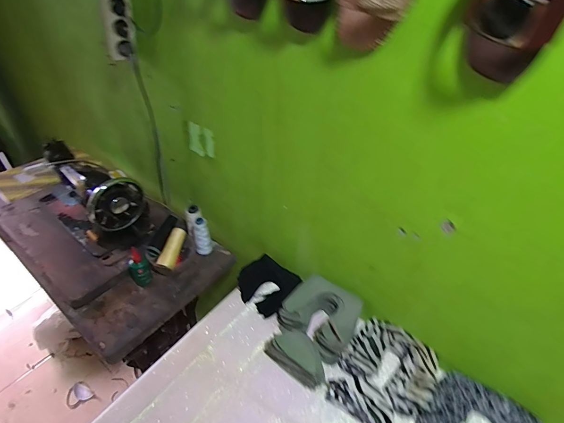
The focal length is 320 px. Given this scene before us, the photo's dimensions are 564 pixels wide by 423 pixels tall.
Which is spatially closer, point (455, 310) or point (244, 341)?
point (455, 310)

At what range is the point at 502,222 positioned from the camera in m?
0.46

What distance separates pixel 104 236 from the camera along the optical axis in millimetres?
903

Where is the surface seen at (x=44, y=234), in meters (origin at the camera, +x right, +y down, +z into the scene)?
(-0.691, 0.069, 0.924)

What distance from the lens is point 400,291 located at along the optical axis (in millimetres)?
666

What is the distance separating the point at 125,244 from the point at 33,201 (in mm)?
421

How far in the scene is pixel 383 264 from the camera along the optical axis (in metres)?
0.65

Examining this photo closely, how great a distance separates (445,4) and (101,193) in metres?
0.74

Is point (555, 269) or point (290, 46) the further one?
point (290, 46)

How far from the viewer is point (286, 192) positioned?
0.74 metres

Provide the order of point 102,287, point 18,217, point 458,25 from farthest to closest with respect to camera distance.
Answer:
point 18,217 > point 102,287 > point 458,25

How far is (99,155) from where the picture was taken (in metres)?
1.46

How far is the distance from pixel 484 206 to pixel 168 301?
0.70 meters

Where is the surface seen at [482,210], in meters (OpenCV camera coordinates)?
(0.281, 0.000, 0.464)

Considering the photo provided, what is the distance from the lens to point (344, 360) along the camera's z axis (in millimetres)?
664

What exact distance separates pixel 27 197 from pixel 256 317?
927mm

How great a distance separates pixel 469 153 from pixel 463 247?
15.3 centimetres

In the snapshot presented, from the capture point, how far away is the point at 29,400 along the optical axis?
51.04 inches

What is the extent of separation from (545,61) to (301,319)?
57.7 cm

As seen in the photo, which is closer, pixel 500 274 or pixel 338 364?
pixel 500 274

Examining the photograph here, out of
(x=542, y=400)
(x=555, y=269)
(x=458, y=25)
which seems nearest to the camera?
(x=458, y=25)

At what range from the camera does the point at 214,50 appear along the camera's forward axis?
680 mm

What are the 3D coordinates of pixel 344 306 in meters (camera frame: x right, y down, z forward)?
(0.140, 0.215, 0.734)
